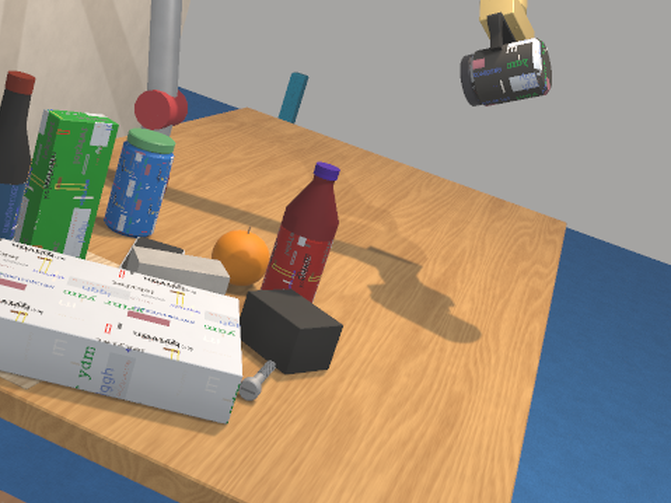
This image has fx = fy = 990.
Say the depth of the box at (97, 329). (Unit: m)
Answer:
0.94 m
Estimate how far from the lens the bottle at (306, 236) is. (Unit: m)
Answer:
1.18 m
If you stretched a string from the bottle at (306, 236) straight to the box at (97, 329), how long would it be (m)?
Answer:
0.33 m
